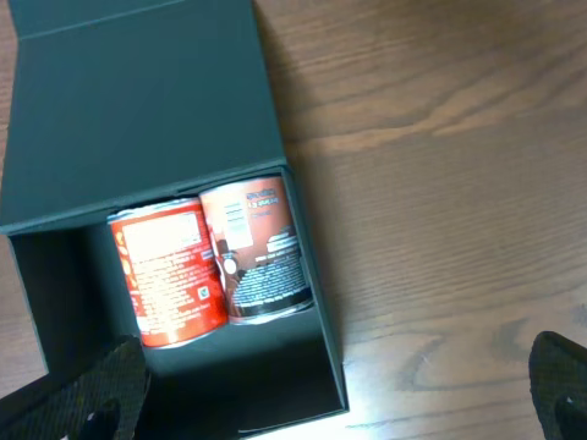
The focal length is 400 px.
Prompt: How far should I advance the hand so its fingertips are level with the barcode label @ [239, 227]?
1: 7 inches 2: 75 inches 3: 15 inches 4: 34 inches
Response: 1

Prompt: what's the forward distance to the red can @ [159, 232] from the fingertips along the gripper's pointing direction
1: 4 inches 2: 7 inches 3: 14 inches
Response: 2

Prompt: Please report the left/right offset of the red can @ [159, 232] from the gripper.
1: 5 inches right 2: 5 inches left
Response: 2

Prompt: need to line the fingers up with the barcode label @ [239, 227], which way, left or right?
1: right 2: left
Response: 2

